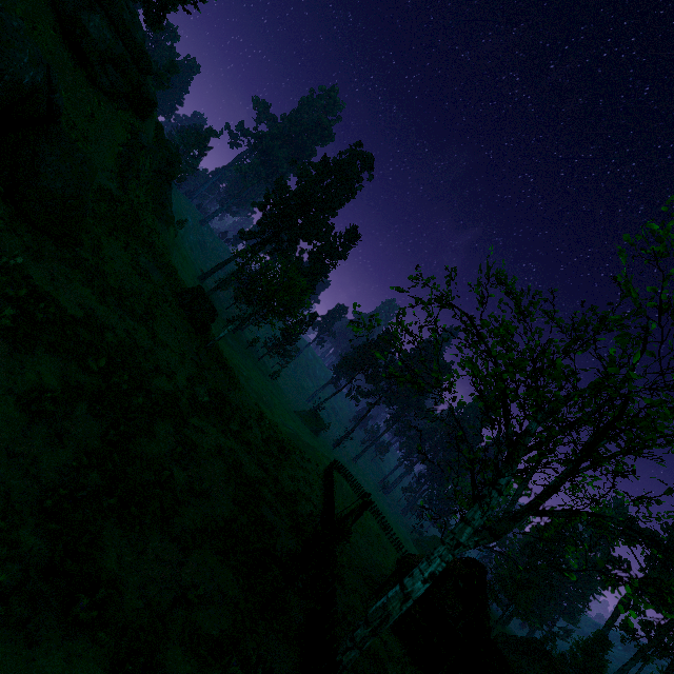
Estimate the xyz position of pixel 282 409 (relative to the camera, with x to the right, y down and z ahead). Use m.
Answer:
(-8.65, 11.50, 53.72)

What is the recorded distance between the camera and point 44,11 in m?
17.9

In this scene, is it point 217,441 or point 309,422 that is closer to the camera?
point 217,441

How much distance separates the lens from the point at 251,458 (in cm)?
1962

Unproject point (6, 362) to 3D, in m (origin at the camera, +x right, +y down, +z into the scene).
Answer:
(-8.58, 0.67, 8.76)

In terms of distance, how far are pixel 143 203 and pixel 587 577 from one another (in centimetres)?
11048

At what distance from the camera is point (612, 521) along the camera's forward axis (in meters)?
10.6

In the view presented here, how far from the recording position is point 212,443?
16359 millimetres

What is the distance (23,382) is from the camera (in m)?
8.90

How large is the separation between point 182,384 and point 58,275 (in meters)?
7.55

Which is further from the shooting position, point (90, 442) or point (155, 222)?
point (155, 222)

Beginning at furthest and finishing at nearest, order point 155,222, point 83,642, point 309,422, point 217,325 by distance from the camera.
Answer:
1. point 309,422
2. point 217,325
3. point 155,222
4. point 83,642

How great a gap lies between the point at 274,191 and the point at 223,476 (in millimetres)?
58974

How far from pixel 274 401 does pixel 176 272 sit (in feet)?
79.5

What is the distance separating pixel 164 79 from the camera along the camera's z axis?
6838 cm

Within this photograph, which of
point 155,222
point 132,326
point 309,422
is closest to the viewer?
point 132,326

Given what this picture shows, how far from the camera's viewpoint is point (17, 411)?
841 centimetres

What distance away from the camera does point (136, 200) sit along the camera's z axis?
2747 cm

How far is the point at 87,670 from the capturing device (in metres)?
6.11

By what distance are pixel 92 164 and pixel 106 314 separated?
279 inches

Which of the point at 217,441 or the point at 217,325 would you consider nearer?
the point at 217,441

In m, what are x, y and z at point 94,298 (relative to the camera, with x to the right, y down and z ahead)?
(-11.46, -1.82, 15.91)

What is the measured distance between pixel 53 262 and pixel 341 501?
34.7 m
